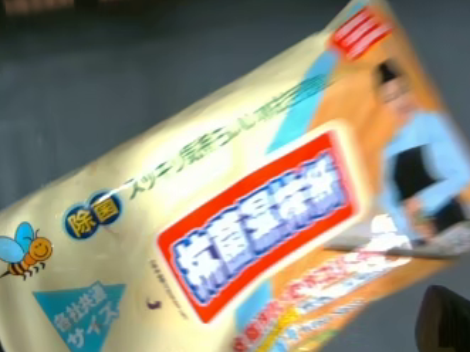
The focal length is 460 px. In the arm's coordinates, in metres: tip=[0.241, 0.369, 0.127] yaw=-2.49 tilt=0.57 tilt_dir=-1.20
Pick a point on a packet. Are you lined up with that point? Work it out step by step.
Packet: pixel (173, 274)
Spot straight below the gripper: (150, 260)
Gap right in the picture ~ 0.009 m
Gap up in the picture ~ -0.005 m
Picture right, in the arm's axes = (cos(yaw), sin(yaw)) = (cos(-2.49), sin(-2.49)) = (-0.795, -0.606)
Picture up, in the arm's axes = (-sin(yaw), cos(yaw)) = (0.606, -0.795)
Move = gap right * picture right + gap up * picture up = 0.009 * (-0.795, -0.606) + (-0.005) * (0.606, -0.795) = (-0.010, -0.001) m
Goal = tip + move = (0.241, 0.369) + (-0.010, -0.001) = (0.231, 0.368) m
Length of the move = sqrt((-0.010)**2 + (-0.001)**2) = 0.010 m
Lined up (within 0.02 m)? 0.010 < 0.02, so yes
